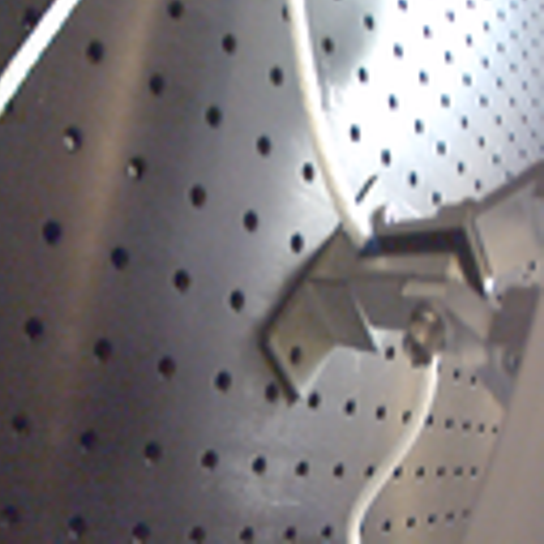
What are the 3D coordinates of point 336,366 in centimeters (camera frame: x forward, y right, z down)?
(21.2, 3.1, 3.4)

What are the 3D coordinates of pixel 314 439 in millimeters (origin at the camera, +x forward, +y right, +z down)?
(205, 20, 59)

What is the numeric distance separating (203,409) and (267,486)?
0.044 m

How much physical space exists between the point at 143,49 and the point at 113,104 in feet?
0.065

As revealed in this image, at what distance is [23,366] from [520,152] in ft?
1.224

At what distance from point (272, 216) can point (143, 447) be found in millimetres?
87

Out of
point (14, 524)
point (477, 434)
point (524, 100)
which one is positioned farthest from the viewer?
point (524, 100)

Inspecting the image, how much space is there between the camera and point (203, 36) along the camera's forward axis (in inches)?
6.53

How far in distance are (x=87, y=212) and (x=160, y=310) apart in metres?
0.038

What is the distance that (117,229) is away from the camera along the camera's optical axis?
149 millimetres

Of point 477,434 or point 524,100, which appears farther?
point 524,100

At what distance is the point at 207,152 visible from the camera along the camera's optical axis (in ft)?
0.555

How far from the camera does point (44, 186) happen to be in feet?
0.439

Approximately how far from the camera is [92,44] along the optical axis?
145 millimetres

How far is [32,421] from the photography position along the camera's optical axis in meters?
0.132

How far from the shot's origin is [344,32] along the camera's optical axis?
21.0cm

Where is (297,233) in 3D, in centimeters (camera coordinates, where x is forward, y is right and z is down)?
(19.7, 1.1, -1.3)

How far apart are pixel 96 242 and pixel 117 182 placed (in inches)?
0.68

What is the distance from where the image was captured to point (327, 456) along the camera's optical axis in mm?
211

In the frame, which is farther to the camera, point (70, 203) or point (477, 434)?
point (477, 434)

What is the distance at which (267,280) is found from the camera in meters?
0.187

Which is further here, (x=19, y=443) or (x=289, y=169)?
(x=289, y=169)

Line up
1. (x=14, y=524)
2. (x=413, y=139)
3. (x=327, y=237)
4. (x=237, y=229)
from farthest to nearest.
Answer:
(x=413, y=139) > (x=327, y=237) > (x=237, y=229) > (x=14, y=524)
